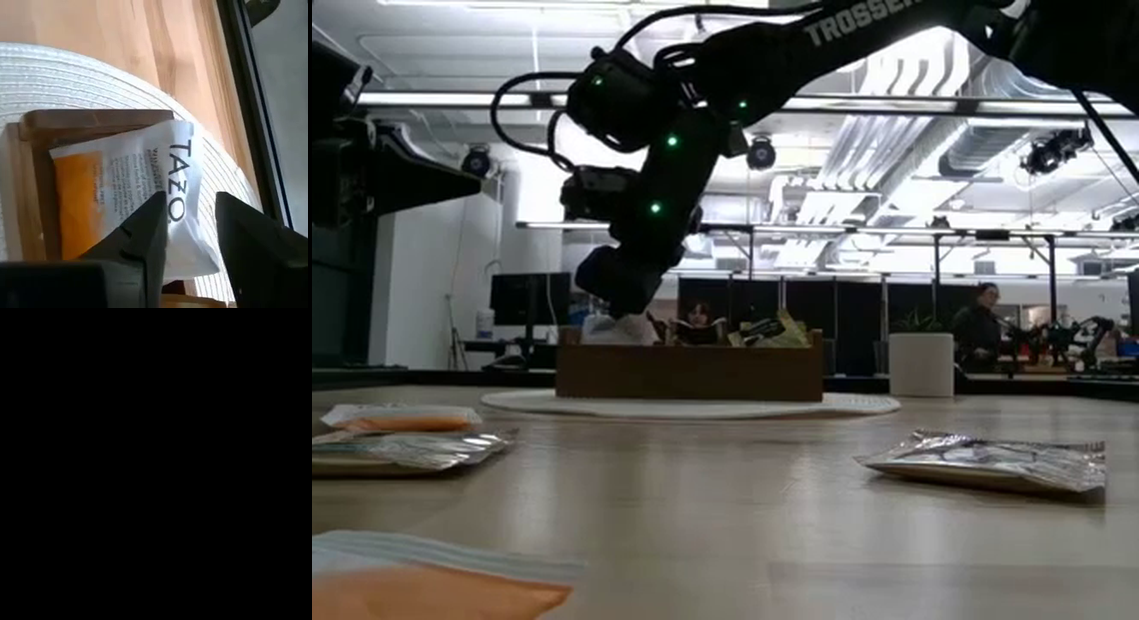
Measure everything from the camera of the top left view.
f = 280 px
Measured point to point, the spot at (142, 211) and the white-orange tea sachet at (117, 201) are 22mm apart.
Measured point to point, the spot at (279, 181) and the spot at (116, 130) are 202mm apart.
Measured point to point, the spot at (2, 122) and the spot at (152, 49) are 125mm apart.
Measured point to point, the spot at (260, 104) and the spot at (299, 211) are 1660mm apart.
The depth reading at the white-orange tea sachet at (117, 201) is 106mm.
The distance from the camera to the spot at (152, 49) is 223mm.
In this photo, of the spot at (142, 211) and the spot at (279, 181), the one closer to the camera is the spot at (142, 211).
